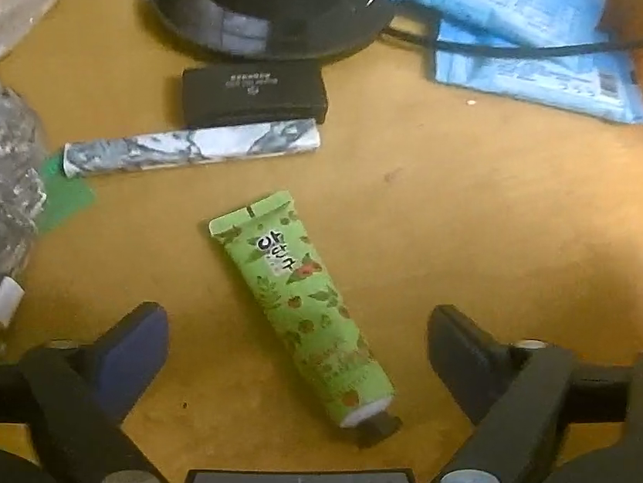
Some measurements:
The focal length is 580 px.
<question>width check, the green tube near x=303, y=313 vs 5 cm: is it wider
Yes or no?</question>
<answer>No</answer>
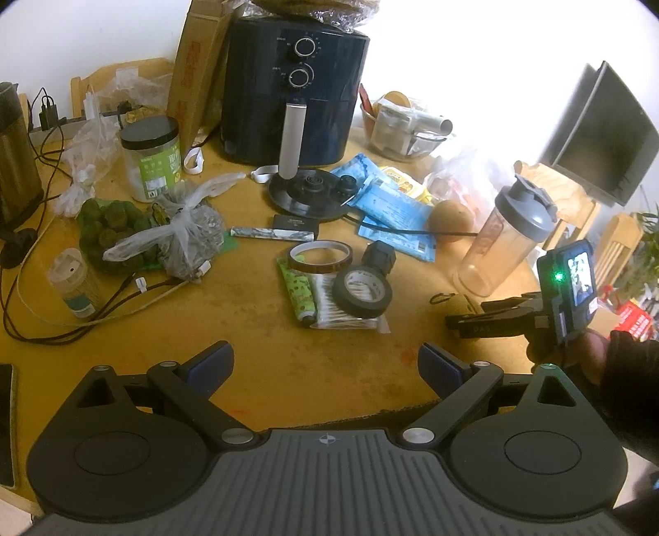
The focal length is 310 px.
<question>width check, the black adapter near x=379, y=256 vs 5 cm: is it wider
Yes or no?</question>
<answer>No</answer>
